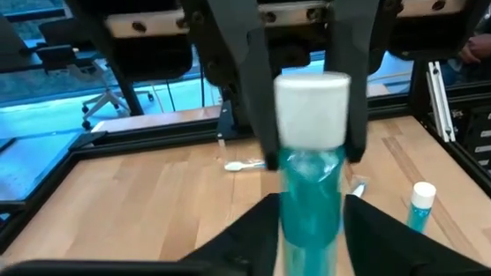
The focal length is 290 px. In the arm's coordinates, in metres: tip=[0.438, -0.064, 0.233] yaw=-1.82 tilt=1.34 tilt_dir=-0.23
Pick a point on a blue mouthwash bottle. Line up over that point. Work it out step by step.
Blue mouthwash bottle: pixel (312, 94)
Going straight down, the gripper lands at: (310, 206)
Gap right in the picture ~ 0.002 m
Gap up in the picture ~ -0.003 m
Picture right, in the arm's axes = (cos(yaw), sin(yaw)) = (cos(-1.82), sin(-1.82)) = (-0.247, -0.969)
Picture up, in the arm's axes = (-sin(yaw), cos(yaw)) = (0.969, -0.247)
Move = gap right * picture right + gap up * picture up = 0.002 * (-0.247, -0.969) + (-0.003) * (0.969, -0.247) = (-0.003, -0.001) m
Target = tip + move = (0.438, -0.064) + (-0.003, -0.001) = (0.435, -0.065) m
Distance to move = sqrt((-0.003)**2 + (-0.001)**2) = 0.003 m
Lined up already (within 0.02 m)? 0.003 < 0.02, so yes
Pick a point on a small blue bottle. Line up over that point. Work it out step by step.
Small blue bottle: pixel (424, 193)
Going straight down, the gripper lands at: (310, 206)
Gap right in the picture ~ 0.129 m
Gap up in the picture ~ 0.154 m
Picture right, in the arm's axes = (cos(yaw), sin(yaw)) = (cos(-1.82), sin(-1.82)) = (-0.247, -0.969)
Picture up, in the arm's axes = (-sin(yaw), cos(yaw)) = (0.969, -0.247)
Move = gap right * picture right + gap up * picture up = 0.129 * (-0.247, -0.969) + 0.154 * (0.969, -0.247) = (0.117, -0.163) m
Target = tip + move = (0.438, -0.064) + (0.117, -0.163) = (0.555, -0.227) m
Distance to move = sqrt(0.117**2 + (-0.163)**2) = 0.201 m
Lined up already (within 0.02 m)? 0.201 >= 0.02, so no
